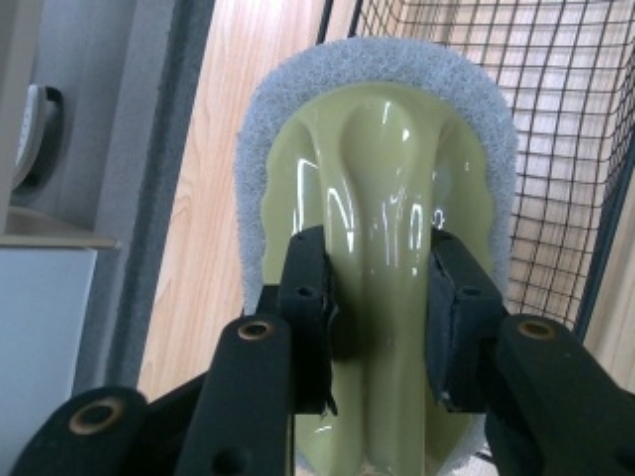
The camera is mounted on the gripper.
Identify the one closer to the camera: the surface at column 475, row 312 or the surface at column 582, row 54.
surface at column 475, row 312
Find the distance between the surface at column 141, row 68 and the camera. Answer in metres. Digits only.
1.36
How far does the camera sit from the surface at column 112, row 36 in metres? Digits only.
1.45
